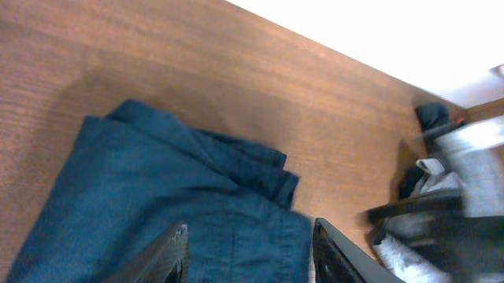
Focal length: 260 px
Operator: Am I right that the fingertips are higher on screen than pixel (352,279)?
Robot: Yep.
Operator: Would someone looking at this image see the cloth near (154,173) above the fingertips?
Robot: Yep.
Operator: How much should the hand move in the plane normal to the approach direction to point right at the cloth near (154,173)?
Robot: 10.4 cm to the left, then 7.8 cm down.
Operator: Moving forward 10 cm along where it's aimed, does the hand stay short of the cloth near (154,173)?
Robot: Yep.
